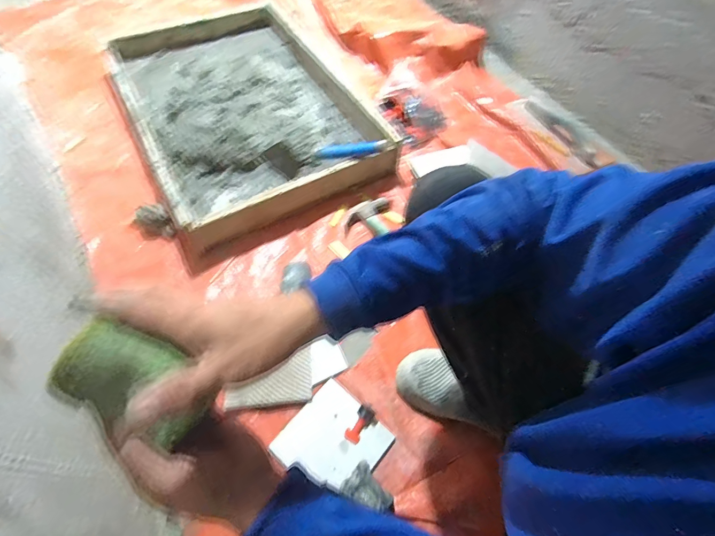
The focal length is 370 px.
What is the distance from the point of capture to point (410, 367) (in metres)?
0.645

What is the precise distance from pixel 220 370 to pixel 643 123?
1.178m

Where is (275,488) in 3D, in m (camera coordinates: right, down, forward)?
(-0.065, 0.175, 0.295)

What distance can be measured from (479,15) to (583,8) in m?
0.358

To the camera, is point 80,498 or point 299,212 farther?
point 299,212

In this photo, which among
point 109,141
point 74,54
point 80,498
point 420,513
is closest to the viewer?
point 80,498

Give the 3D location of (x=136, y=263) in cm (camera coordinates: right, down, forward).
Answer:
(-45.6, -0.9, 77.5)

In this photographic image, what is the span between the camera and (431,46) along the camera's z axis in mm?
1101

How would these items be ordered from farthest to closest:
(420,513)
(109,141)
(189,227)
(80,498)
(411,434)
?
1. (109,141)
2. (189,227)
3. (411,434)
4. (420,513)
5. (80,498)

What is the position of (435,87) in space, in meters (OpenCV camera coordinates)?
(0.237, -0.550, 1.133)

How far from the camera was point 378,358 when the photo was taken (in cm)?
69.0

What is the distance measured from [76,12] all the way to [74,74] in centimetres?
30.8

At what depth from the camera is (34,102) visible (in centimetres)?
102.7

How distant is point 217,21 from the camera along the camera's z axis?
3.691 ft

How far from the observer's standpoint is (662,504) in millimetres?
181

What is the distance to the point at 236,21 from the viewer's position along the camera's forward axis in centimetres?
115.6

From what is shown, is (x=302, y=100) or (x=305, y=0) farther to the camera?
(x=305, y=0)

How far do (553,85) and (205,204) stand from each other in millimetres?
1039

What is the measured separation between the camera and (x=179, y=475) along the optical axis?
255mm

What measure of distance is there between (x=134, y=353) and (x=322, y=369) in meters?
0.454

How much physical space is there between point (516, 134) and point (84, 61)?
1.282 meters

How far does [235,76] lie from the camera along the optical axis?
3.549ft
